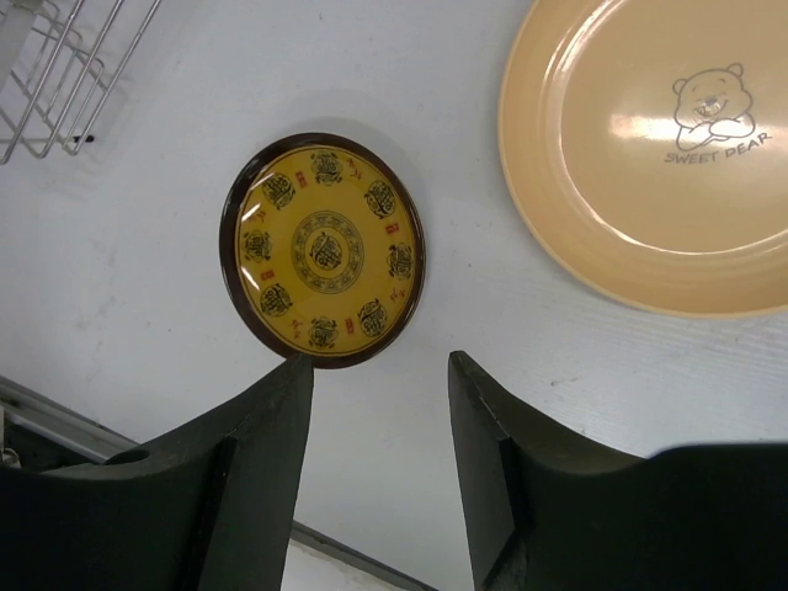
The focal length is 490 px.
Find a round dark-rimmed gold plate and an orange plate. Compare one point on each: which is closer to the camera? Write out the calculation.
Round dark-rimmed gold plate: at (321, 237), depth ~ 32.0 cm
Orange plate: at (644, 113), depth ~ 24.3 cm
Depths: 24.3 < 32.0
Closer: orange plate
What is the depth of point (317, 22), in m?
0.307
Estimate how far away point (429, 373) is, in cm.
31.9
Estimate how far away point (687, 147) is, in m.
0.240
